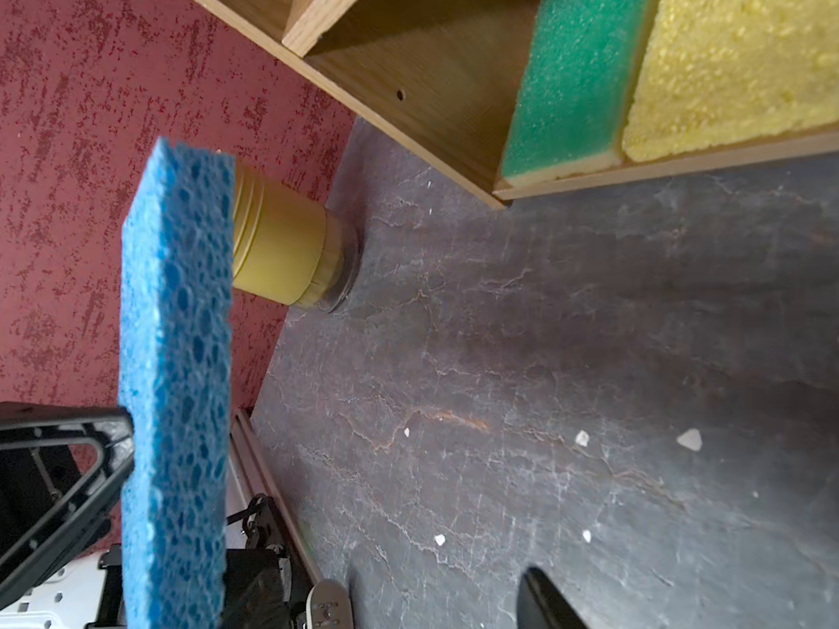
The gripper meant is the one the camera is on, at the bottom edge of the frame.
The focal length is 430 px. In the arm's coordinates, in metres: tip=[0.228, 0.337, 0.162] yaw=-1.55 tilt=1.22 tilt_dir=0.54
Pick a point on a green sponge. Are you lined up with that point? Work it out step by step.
Green sponge: at (592, 22)
Spot straight below the gripper: (678, 593)
Error right in the picture ≈ 0.055 m, ignoring height (the point only appears left of the landing spot because of the viewpoint)
Error up in the picture ≈ 0.250 m
Picture right, in the arm's axes = (cos(yaw), sin(yaw)) = (cos(-1.55), sin(-1.55)) = (0.021, -1.000)
Picture up, in the arm's axes = (-sin(yaw), cos(yaw)) = (1.000, 0.021)
Move = error right × picture right + error up × picture up = 0.055 × (0.021, -1.000) + 0.250 × (1.000, 0.021) = (0.251, -0.050) m
Goal = tip + move = (0.228, 0.337) + (0.251, -0.050) = (0.479, 0.287) m
Length of the move = √(0.251² + (-0.050)²) = 0.256 m
Lined up (within 0.02 m)? 0.256 ≥ 0.02, so no
